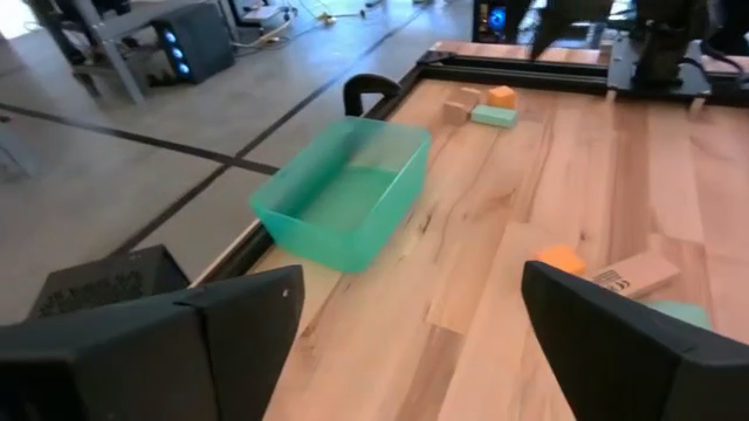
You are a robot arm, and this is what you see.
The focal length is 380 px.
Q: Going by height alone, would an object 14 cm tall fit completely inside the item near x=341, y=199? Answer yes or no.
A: no
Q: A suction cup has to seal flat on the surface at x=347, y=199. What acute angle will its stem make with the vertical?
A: 1°
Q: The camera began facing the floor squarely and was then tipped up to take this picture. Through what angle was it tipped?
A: 48°
